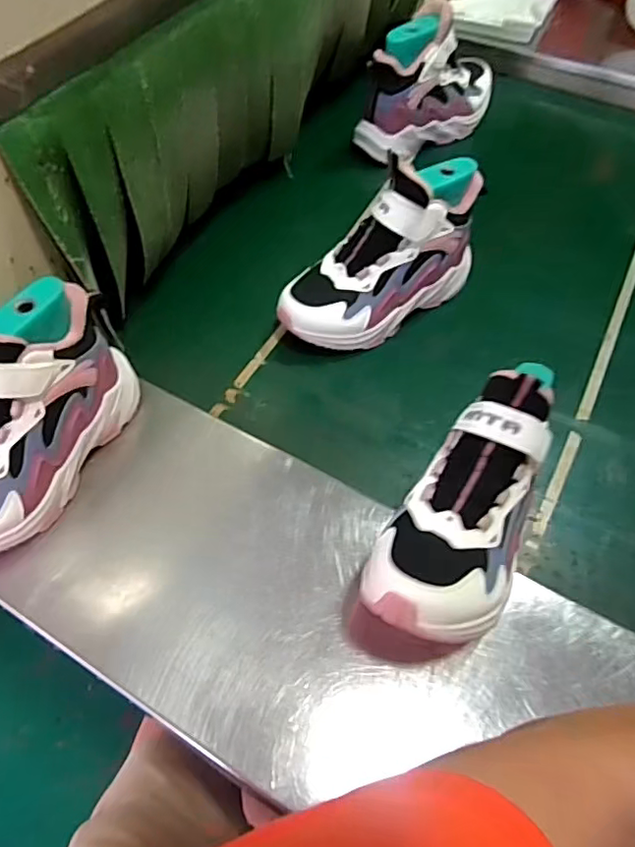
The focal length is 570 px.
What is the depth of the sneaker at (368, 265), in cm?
57.0
